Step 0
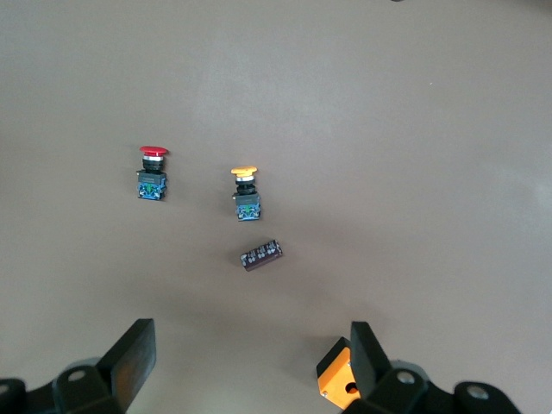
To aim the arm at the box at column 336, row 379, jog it 4.1 in right and 9.4 in down.
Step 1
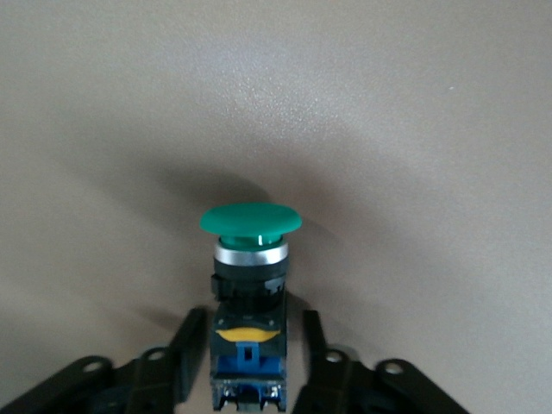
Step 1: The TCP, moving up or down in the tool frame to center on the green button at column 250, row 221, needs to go 2.3 in up.
